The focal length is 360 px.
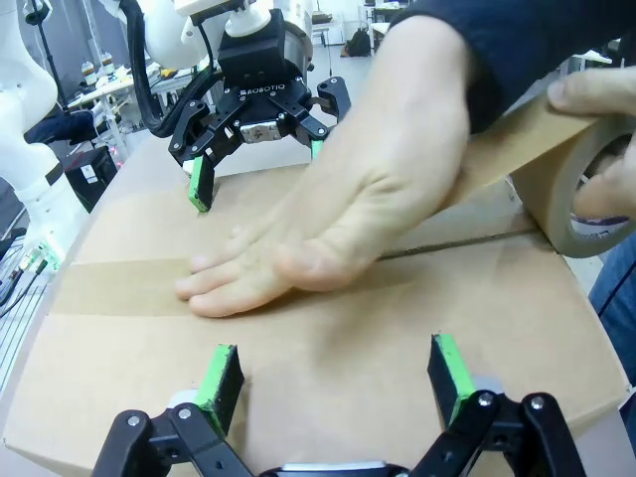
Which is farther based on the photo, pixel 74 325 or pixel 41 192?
pixel 41 192

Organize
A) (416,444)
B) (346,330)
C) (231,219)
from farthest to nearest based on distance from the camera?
1. (231,219)
2. (346,330)
3. (416,444)

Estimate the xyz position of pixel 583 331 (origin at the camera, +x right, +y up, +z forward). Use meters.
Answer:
(0.137, -0.041, 0.143)

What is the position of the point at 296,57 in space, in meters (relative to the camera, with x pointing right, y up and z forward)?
(-0.012, 0.150, 0.256)

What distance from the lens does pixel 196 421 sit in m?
0.093

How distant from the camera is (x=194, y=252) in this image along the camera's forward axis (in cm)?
24.2

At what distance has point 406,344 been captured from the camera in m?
0.162

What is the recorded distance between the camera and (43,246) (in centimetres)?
51.0

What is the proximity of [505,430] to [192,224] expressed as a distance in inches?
9.74

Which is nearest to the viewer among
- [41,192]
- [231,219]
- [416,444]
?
[416,444]

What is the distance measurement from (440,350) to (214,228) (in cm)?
18.7

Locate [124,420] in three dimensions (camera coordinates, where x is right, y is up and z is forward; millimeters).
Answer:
(-56, -51, 89)

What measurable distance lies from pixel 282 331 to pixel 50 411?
0.475 ft

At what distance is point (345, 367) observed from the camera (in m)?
0.159

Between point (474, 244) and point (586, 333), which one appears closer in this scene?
point (586, 333)

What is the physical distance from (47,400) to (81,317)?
67 millimetres

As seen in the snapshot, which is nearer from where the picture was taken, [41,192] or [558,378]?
[558,378]

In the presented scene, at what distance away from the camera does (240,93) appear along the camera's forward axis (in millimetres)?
264

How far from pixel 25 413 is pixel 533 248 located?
319mm

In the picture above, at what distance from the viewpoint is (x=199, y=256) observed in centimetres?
23.0

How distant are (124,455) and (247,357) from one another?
3.76 inches

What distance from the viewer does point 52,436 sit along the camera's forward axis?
139 millimetres

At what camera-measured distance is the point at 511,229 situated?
0.664ft
